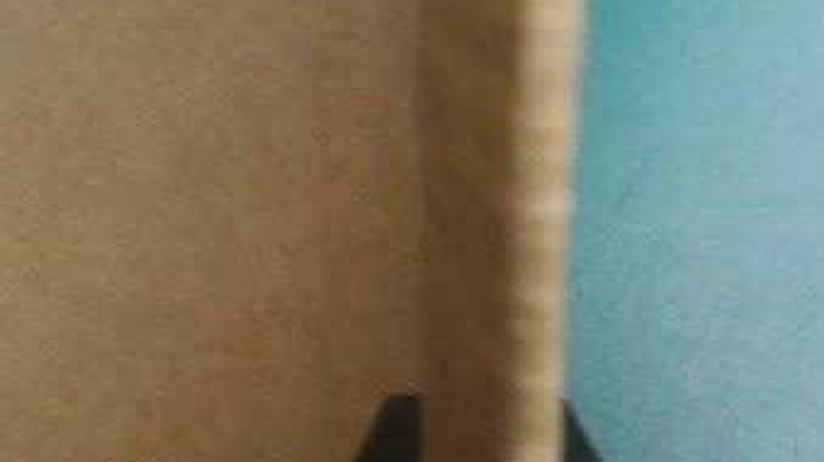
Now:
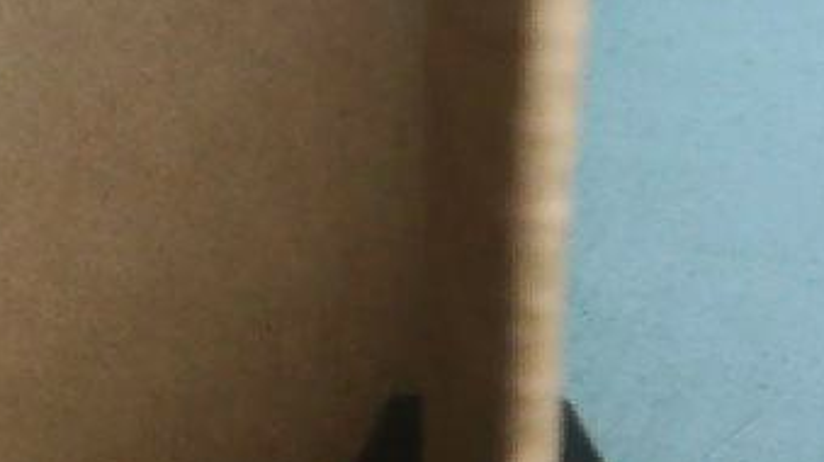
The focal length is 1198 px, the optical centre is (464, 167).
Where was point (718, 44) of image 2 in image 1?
[760, 47]
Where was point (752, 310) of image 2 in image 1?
[803, 237]
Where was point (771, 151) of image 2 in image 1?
[808, 121]
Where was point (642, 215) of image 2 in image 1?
[712, 175]
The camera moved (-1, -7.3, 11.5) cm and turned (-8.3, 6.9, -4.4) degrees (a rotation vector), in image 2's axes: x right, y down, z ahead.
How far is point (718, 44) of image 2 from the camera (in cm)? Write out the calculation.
In image 1: (760, 47)
Lens distortion: small
With the camera's turn undone = (760, 47) rotated by (8.3, -6.9, 4.4) degrees = (631, -109)
Parallax in y = -109 - 44 = -153 px
Pixels from centre = -109 - 167 = -276 px
Depth = (focal length * move down - pixels from centre * move ahead) / parallax = (1198 * (-7.3) - (-276) * 11.5) / (-153) = (-8745.4 - (-3174)) / (-153) = -5571.4 / (-153) = 36.4 cm
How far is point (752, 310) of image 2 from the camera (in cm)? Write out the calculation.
In image 1: (803, 237)
Lens distortion: small
With the camera's turn undone = (803, 237) rotated by (8.3, -6.9, 4.4) degrees = (652, 83)
Parallax in y = 83 - 310 = -227 px
Pixels from centre = 83 - 167 = -84 px
Depth = (focal length * move down - pixels from centre * move ahead) / parallax = (1198 * (-7.3) - (-84) * 11.5) / (-227) = (-8745.4 - (-966)) / (-227) = -7779.4 / (-227) = 34.3 cm
